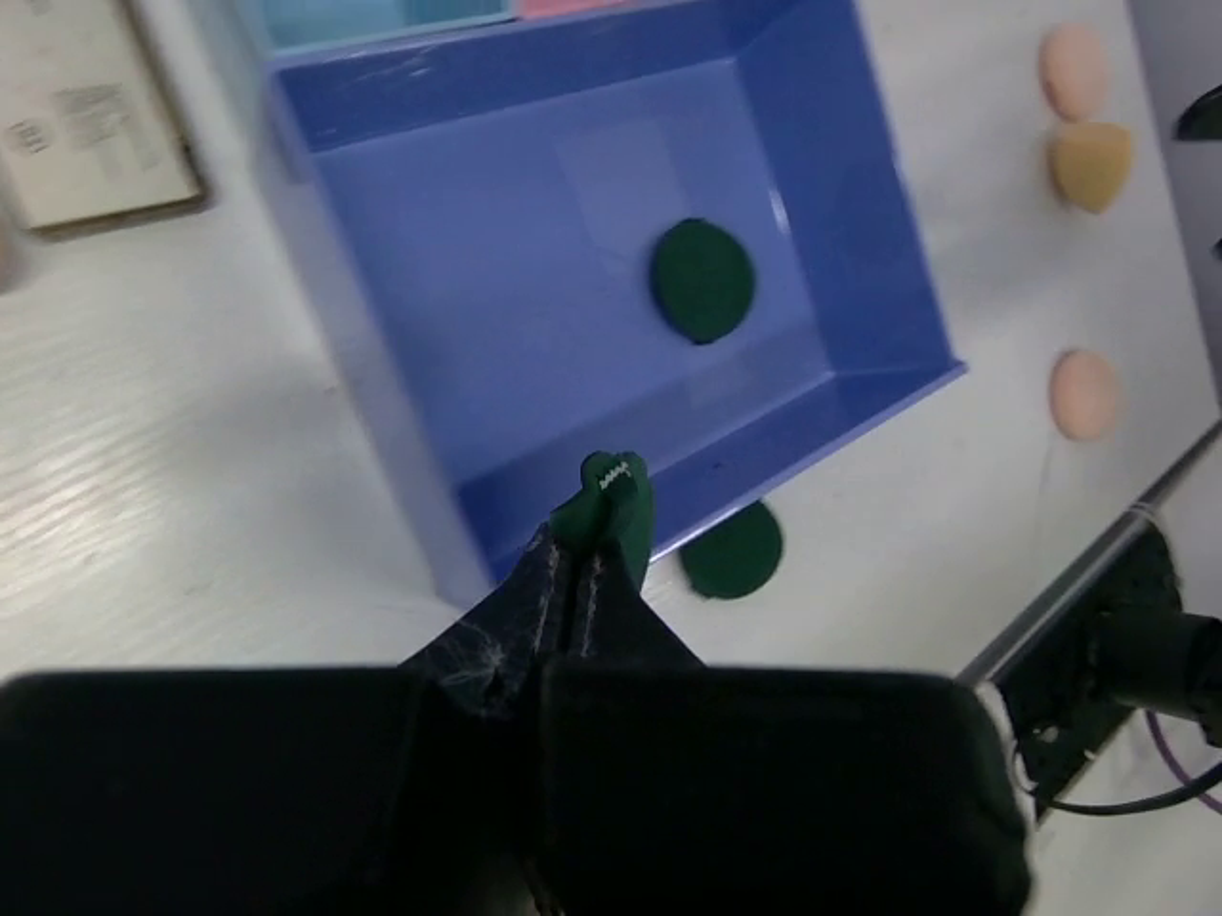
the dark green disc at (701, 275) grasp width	2in.
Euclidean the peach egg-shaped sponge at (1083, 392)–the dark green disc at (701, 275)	12in.
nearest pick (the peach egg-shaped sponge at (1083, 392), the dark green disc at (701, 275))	The dark green disc.
